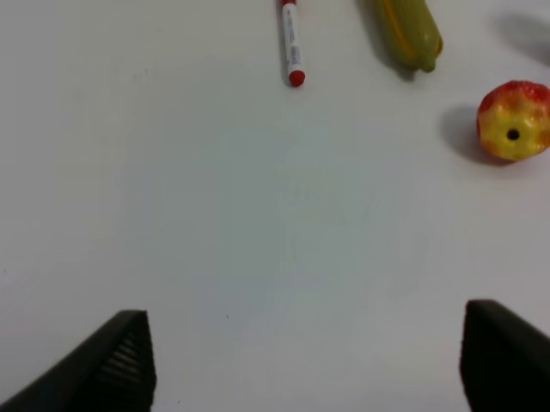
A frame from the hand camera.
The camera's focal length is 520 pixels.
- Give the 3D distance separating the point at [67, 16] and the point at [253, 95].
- 8.7 inches.
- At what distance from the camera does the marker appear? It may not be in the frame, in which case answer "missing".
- 21.6 inches.
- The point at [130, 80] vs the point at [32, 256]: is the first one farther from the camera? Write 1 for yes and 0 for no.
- 1
